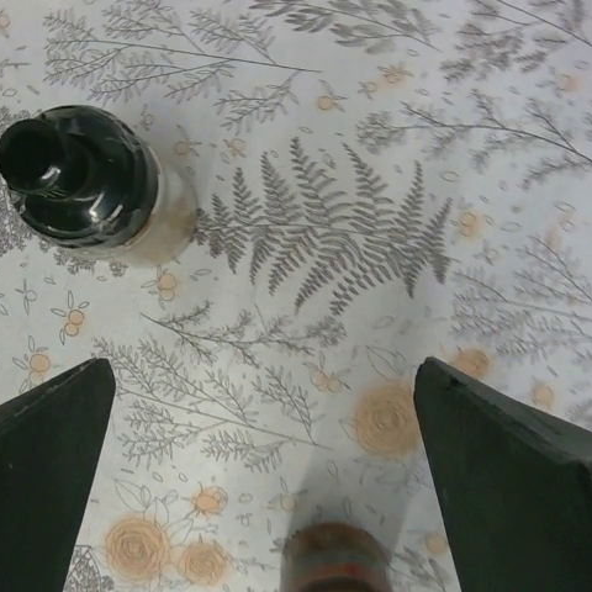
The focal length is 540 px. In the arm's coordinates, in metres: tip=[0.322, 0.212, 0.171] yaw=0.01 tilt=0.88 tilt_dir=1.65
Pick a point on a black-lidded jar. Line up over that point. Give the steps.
Black-lidded jar: at (100, 200)
Spot straight below the gripper: (287, 333)
Gap right in the picture ≈ -0.065 m
Gap up in the picture ≈ 0.058 m
Picture right, in the arm's axes = (cos(yaw), sin(yaw)) = (cos(0.01), sin(0.01)) = (1.000, 0.010)
Picture up, in the arm's axes = (-sin(yaw), cos(yaw)) = (-0.010, 1.000)
Move = gap right * picture right + gap up * picture up = -0.065 * (1.000, 0.010) + 0.058 * (-0.010, 1.000) = (-0.066, 0.057) m
New position = tip + move = (0.322, 0.212) + (-0.066, 0.057) = (0.256, 0.269) m
Length of the move = sqrt((-0.066)^2 + 0.057^2) = 0.087 m
Lined up to begin with (within 0.02 m)? 0.087 >= 0.02, so no
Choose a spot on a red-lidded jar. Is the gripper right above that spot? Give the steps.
Red-lidded jar: at (333, 554)
Spot straight below the gripper: (287, 333)
Gap right in the picture ≈ 0.025 m
Gap up in the picture ≈ -0.109 m
Picture right, in the arm's axes = (cos(yaw), sin(yaw)) = (cos(0.01), sin(0.01)) = (1.000, 0.010)
Picture up, in the arm's axes = (-sin(yaw), cos(yaw)) = (-0.010, 1.000)
Move = gap right * picture right + gap up * picture up = 0.025 * (1.000, 0.010) + (-0.109) * (-0.010, 1.000) = (0.026, -0.109) m
New position = tip + move = (0.322, 0.212) + (0.026, -0.109) = (0.348, 0.103) m
Length of the move = sqrt(0.026^2 + (-0.109)^2) = 0.112 m
Lined up (within 0.02 m)? 0.112 >= 0.02, so no
